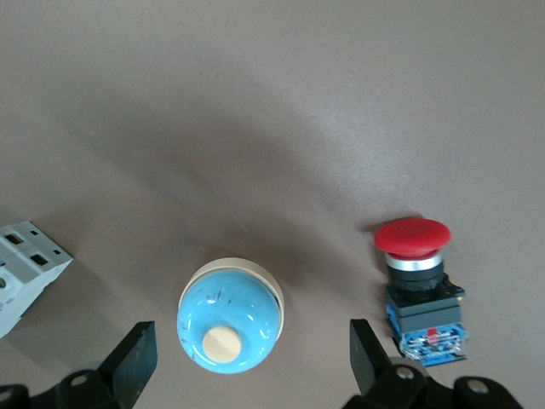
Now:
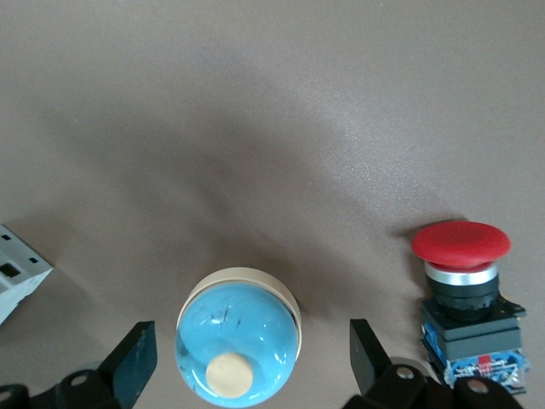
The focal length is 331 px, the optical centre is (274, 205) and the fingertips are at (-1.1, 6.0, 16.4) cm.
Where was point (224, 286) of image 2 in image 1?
[218, 273]
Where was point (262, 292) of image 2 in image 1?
[250, 278]
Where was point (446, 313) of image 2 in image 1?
[402, 295]
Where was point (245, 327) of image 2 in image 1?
[235, 306]
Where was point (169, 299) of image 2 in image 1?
[172, 284]
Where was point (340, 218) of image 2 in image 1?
[316, 216]
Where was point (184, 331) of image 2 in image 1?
[185, 309]
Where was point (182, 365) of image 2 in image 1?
[183, 337]
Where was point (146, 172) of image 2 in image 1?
[153, 175]
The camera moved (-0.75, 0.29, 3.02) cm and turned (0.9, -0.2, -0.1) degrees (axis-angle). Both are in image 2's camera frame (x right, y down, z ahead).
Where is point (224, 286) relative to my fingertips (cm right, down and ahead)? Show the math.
Match in image 1: (218, 273)
Lens distortion: small
Without the rotation = (218, 273) rotated by (-0.9, 0.2, 0.1) degrees = (219, 278)
Parallax in y = 278 - 286 = -8 px, too small to triangulate
Estimated depth ≈ 15.4 cm
Right of the camera = (x - centre x) × depth / focal length = (224 - 274) × 15.4 / 331 = -2.3 cm
Down from the camera = (y - centre y) × depth / focal length = (286 - 205) × 15.4 / 331 = 3.8 cm
From the fingertips = (right, down, depth) - fingertips = (-2.3, 3.8, 15.4) - (-1.1, 6.0, 16.4) = (-1.2, -2.2, -1.0) cm
Is that point where the fingertips would close? no
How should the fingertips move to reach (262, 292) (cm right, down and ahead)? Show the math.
Match in image 1: (250, 278)
Lens distortion: small
Without the rotation = (250, 278) rotated by (-0.9, 0.2, 0.1) degrees = (251, 283)
Parallax in x = 251 - 262 = -11 px
Pixels from centre = 251 - 274 = -23 px
Depth = (focal length × move right - pixels from centre × move ahead) / parallax = (331 × (-0.75) - (-23) × 3.02) / (-11) = (-248.25 - (-69.46)) / (-11) = -178.79 / (-11) = 16.3 cm
Right of the camera = (x - centre x) × depth / focal length = (262 - 274) × 16.3 / 331 = -0.6 cm
Down from the camera = (y - centre y) × depth / focal length = (292 - 205) × 16.3 / 331 = 4.3 cm
From the fingertips = (right, down, depth) - fingertips = (-0.6, 4.3, 16.3) - (-1.1, 6.0, 16.4) = (0.5, -1.7, -0.1) cm
Is that point where the fingertips would close? maybe
